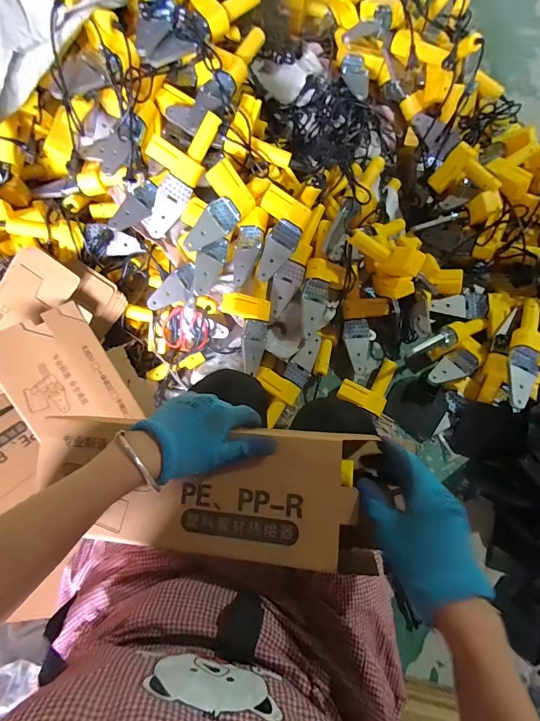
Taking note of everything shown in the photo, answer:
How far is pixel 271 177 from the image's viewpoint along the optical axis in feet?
2.71

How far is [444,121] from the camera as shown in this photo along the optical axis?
924 mm

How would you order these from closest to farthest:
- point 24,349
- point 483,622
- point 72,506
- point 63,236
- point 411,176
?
1. point 483,622
2. point 72,506
3. point 24,349
4. point 63,236
5. point 411,176

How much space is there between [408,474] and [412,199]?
0.95m

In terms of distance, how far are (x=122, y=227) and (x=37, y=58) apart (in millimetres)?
319

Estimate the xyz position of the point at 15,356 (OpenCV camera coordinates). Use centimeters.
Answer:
(-50.8, -0.8, 73.3)

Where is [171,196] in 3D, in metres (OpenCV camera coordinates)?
(-0.221, -0.367, 0.818)

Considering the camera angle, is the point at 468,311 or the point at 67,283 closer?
the point at 67,283

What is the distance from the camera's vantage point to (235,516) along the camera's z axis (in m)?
0.38

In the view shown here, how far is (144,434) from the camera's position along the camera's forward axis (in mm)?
347

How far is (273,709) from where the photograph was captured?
0.846ft

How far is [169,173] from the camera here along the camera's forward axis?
2.611 ft

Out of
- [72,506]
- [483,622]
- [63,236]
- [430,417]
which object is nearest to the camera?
[483,622]

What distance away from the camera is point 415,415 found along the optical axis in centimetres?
92.5

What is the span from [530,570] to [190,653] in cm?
80.2

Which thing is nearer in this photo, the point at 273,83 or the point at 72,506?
the point at 72,506

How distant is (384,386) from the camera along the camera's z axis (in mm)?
901

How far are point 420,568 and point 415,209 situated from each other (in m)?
1.01

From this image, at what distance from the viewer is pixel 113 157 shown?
0.80 metres

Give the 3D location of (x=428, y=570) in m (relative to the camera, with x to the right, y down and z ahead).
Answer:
(0.130, 0.172, 0.302)

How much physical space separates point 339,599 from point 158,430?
0.939ft

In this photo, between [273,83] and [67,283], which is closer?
[67,283]

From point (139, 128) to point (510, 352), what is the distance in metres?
0.95
